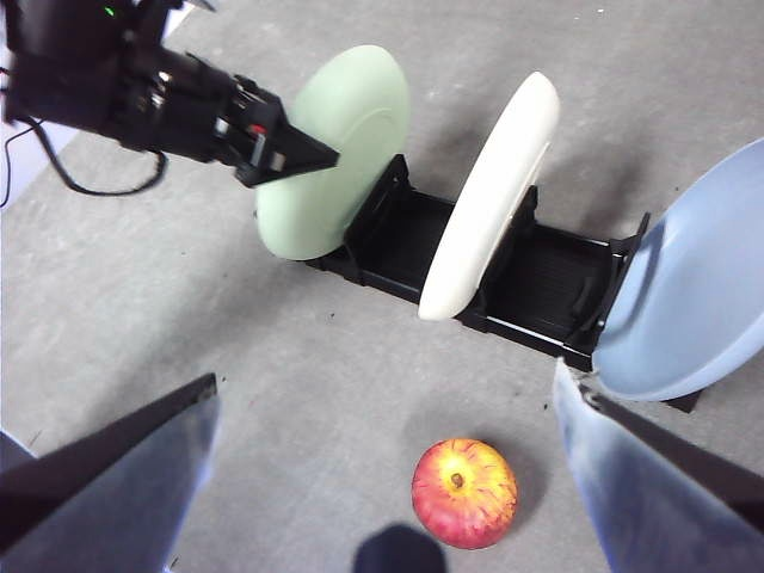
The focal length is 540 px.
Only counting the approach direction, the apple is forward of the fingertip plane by 17.4 centimeters.
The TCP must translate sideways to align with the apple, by 5.1 centimeters to the right.
